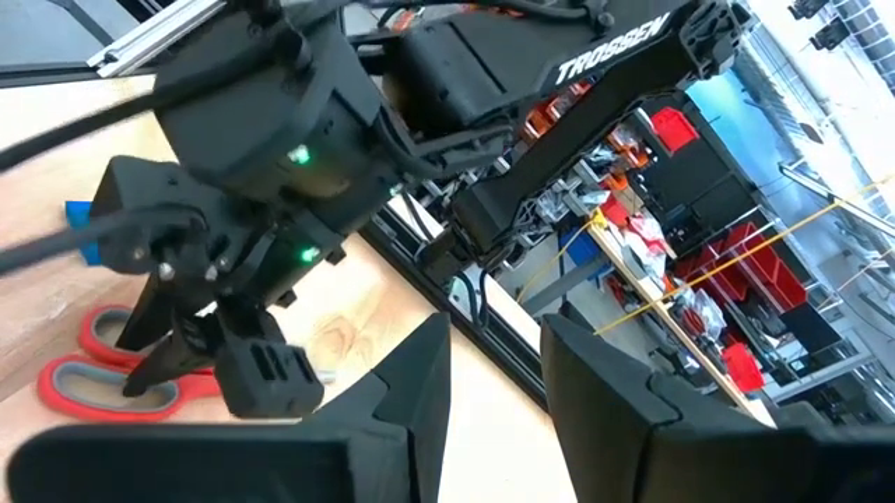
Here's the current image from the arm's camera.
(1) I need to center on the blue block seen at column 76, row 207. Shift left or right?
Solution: The blue block seen at column 76, row 207 lies to the gripper's left.
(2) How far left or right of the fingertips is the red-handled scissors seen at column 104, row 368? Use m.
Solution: The side offset from the fingertips to the red-handled scissors seen at column 104, row 368 works out to 0.214 m left.
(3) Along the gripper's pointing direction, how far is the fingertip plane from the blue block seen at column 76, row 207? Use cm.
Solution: Projected onto the approach axis, the distance from the fingertips to the blue block seen at column 76, row 207 comes to 19.7 cm.
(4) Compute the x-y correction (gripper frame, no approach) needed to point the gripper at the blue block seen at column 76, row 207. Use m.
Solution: In the gripper frame, pointing the fingers straight at the blue block seen at column 76, row 207 calls for a shift of 0.264 m left and 0.021 m down.
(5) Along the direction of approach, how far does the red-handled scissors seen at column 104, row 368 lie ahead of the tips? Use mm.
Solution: The approach-axis offset between the TCP and the red-handled scissors seen at column 104, row 368 is 125 mm.
